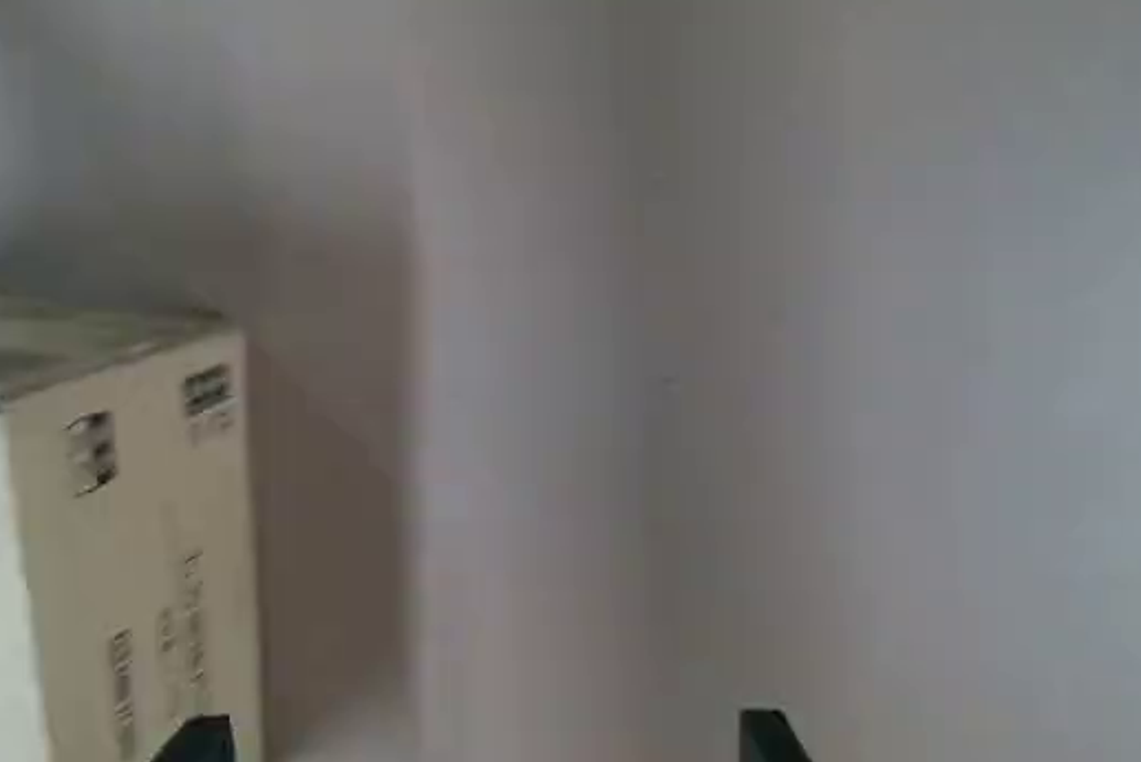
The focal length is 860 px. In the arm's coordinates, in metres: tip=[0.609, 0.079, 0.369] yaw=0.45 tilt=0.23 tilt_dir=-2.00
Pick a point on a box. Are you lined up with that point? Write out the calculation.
Box: at (120, 546)
Spot straight below the gripper: (640, 351)
Error right in the image ≈ -0.254 m
Error up in the image ≈ -0.084 m
Image right, in the arm's axes = (cos(yaw), sin(yaw)) = (cos(0.45), sin(0.45)) = (0.900, 0.435)
Image up, in the arm's axes = (-sin(yaw), cos(yaw)) = (-0.435, 0.900)
Move = error right × image right + error up × image up = -0.254 × (0.900, 0.435) + (-0.084) × (-0.435, 0.900) = (-0.192, -0.186) m
Goal = tip + move = (0.609, 0.079) + (-0.192, -0.186) = (0.417, -0.107) m
Length of the move = √((-0.192)² + (-0.186)²) = 0.267 m
Lined up (within 0.02 m)? 0.267 ≥ 0.02, so no
